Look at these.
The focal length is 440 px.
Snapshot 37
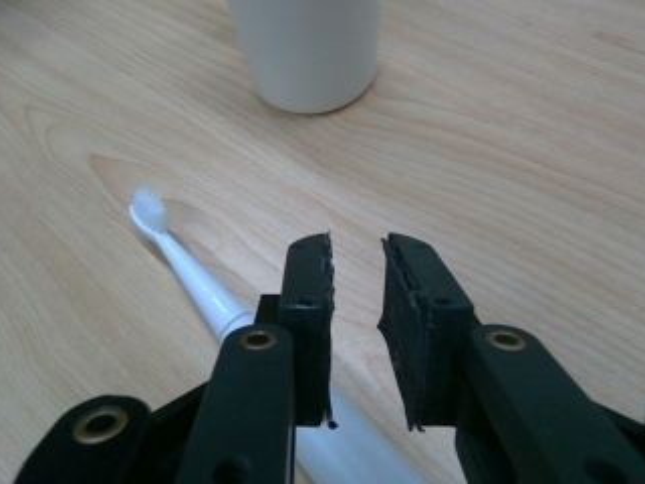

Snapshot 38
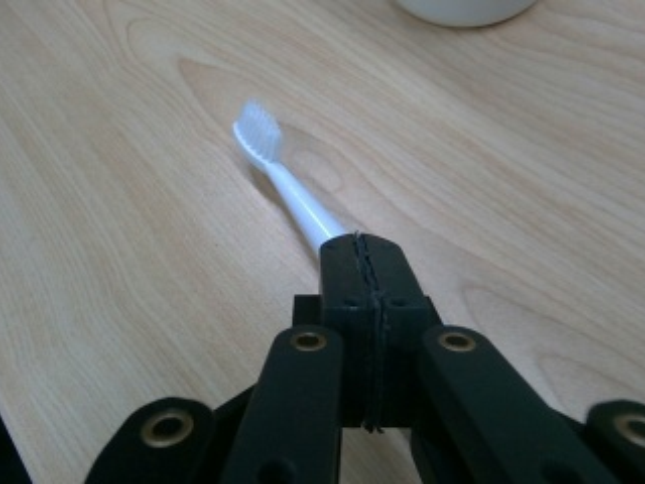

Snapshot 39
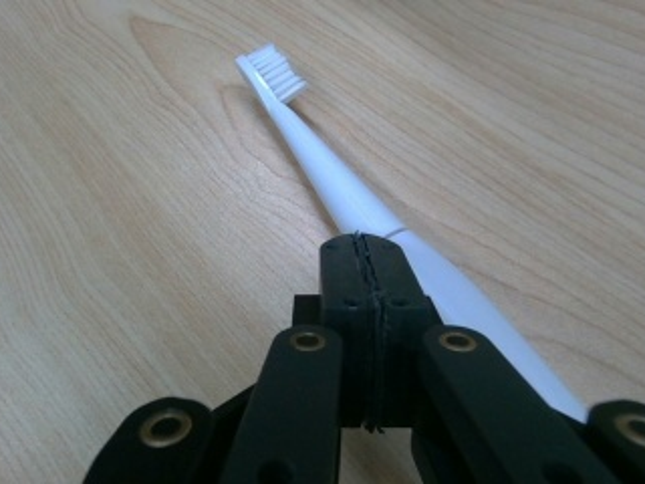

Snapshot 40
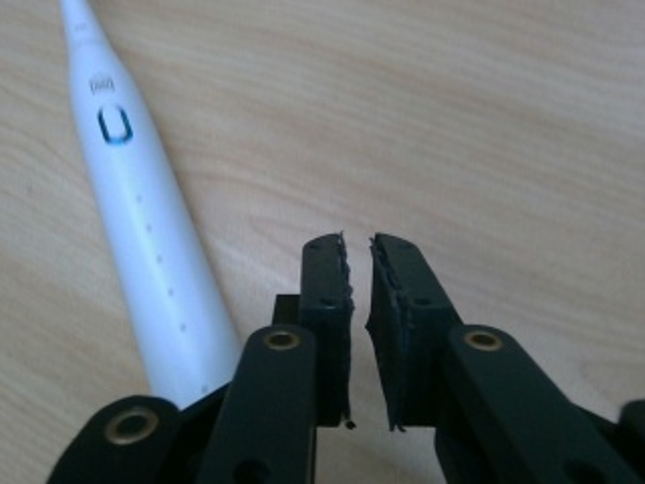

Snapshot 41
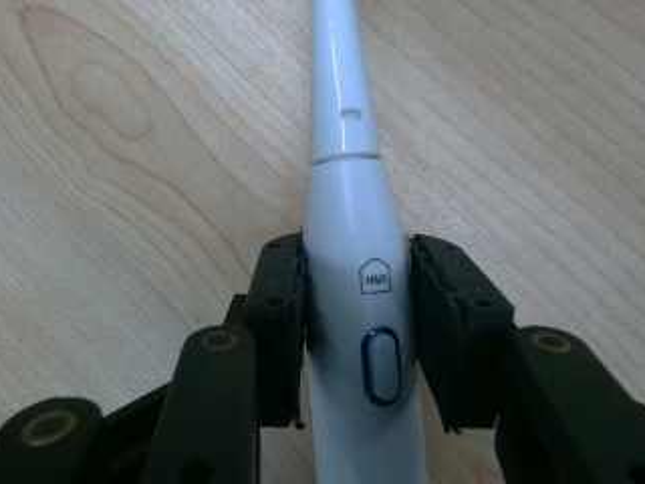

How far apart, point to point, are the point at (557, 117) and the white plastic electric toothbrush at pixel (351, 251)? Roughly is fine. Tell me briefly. It comes to 68 millimetres.
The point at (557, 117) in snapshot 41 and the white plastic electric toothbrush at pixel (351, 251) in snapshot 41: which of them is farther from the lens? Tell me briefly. The farther one is the point at (557, 117) in snapshot 41.
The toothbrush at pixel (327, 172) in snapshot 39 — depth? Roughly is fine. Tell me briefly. Its depth is about 131 millimetres.
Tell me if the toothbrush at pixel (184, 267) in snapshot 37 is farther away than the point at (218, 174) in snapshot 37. nope
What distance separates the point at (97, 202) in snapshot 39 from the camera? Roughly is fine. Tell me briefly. 144 millimetres from the camera.
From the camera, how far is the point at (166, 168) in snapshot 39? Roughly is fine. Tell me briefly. 146 millimetres from the camera.
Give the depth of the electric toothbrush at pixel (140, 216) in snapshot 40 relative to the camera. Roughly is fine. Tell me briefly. The camera is 133 millimetres from the electric toothbrush at pixel (140, 216) in snapshot 40.
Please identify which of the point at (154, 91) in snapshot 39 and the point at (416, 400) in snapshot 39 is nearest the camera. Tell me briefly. The point at (416, 400) in snapshot 39.
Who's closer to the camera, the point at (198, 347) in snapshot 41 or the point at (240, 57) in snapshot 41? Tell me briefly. The point at (198, 347) in snapshot 41, by the look of it.
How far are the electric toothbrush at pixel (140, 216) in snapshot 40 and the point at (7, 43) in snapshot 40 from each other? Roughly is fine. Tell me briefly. 114 millimetres
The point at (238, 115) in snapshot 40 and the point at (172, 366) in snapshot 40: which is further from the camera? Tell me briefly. Looks like the point at (238, 115) in snapshot 40.
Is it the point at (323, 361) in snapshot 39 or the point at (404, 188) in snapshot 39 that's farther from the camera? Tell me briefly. The point at (404, 188) in snapshot 39 is farther.
